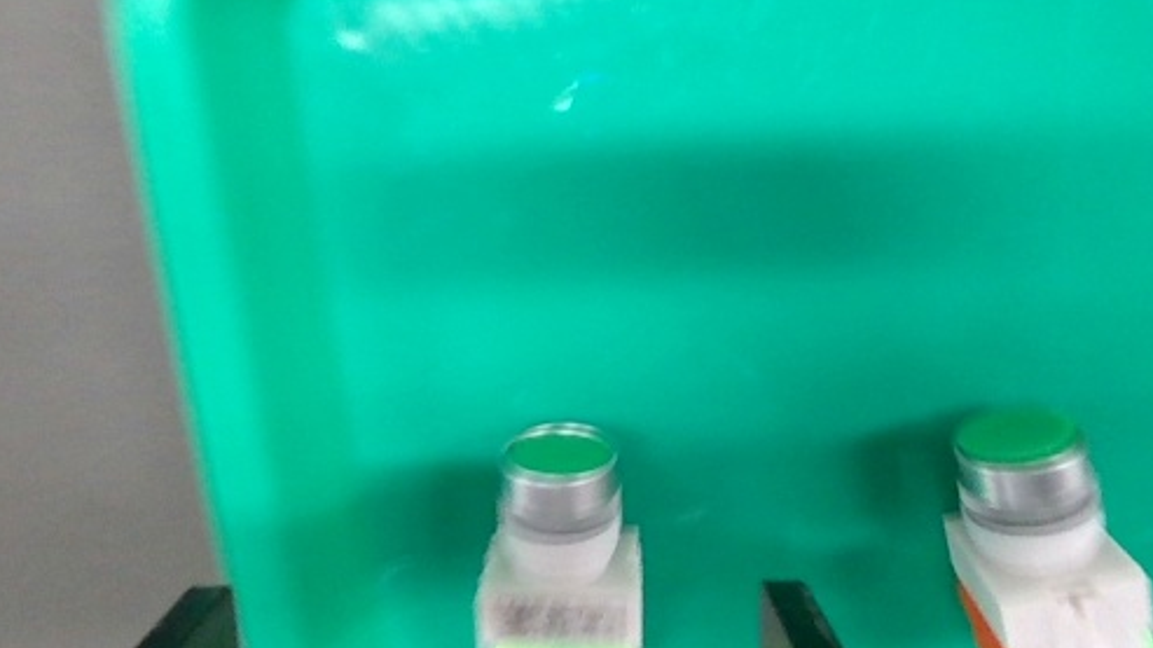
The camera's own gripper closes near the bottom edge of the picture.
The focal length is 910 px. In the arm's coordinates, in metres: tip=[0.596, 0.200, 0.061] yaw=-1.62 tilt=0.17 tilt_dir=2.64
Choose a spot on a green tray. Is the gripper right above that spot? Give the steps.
Green tray: at (740, 83)
Going straight down, the gripper lands at: (524, 546)
Offset right in the picture ≈ 0.047 m
Offset up in the picture ≈ 0.097 m
Picture right, in the arm's axes = (cos(yaw), sin(yaw)) = (cos(-1.62), sin(-1.62)) = (-0.049, -0.999)
Picture up, in the arm's axes = (-sin(yaw), cos(yaw)) = (0.999, -0.049)
Move = offset right × picture right + offset up × picture up = 0.047 × (-0.049, -0.999) + 0.097 × (0.999, -0.049) = (0.095, -0.052) m
Target = tip + move = (0.596, 0.200) + (0.095, -0.052) = (0.691, 0.148) m
Distance to move = √(0.095² + (-0.052)²) = 0.108 m
Lined up (within 0.02 m)? 0.108 ≥ 0.02, so no
